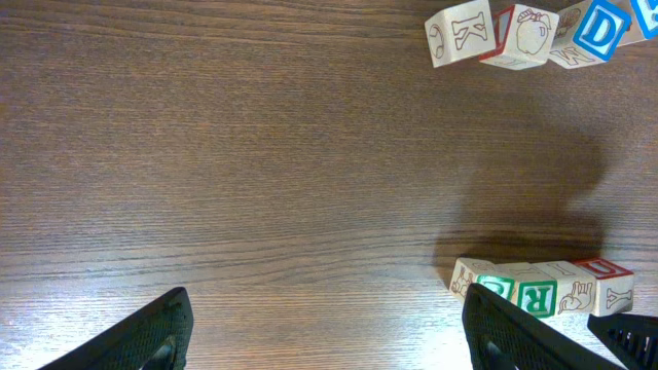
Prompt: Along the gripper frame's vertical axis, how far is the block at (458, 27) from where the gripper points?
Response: 7.0 centimeters up

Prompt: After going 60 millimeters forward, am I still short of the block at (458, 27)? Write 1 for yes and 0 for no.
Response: 1

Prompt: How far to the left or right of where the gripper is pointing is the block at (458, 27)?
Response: 7.8 centimeters to the right

